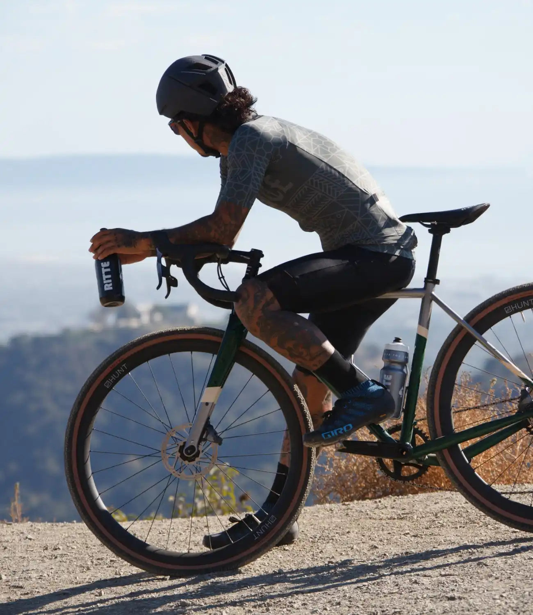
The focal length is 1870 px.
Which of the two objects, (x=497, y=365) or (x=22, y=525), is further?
(x=22, y=525)

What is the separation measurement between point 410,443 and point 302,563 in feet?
2.61

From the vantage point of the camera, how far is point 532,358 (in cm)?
988

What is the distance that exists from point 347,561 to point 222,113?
214 cm

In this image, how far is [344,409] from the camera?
7.89m

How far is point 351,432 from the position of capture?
7.80 m

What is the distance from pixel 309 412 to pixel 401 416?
53cm

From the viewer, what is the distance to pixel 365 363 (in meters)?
13.8

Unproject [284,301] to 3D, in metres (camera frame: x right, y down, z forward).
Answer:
(0.08, -0.03, 7.84)

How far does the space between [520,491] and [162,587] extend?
2.25 meters

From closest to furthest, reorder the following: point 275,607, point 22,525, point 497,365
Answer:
point 275,607 < point 497,365 < point 22,525

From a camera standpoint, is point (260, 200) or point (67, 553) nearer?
point (260, 200)

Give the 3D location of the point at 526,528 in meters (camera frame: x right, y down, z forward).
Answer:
(1.19, 1.01, 8.52)

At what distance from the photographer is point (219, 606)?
7312mm

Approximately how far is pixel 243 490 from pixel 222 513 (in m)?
7.42

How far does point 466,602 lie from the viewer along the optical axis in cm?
674

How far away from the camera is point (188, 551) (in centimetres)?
853

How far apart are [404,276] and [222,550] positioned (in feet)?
4.83

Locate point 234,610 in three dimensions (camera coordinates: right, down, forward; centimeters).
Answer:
(-12, 117, 718)

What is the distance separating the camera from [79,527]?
1216cm

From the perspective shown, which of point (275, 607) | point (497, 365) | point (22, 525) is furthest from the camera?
point (22, 525)

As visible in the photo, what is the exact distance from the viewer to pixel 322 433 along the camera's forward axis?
782cm

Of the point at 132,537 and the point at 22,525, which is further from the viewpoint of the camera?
the point at 22,525
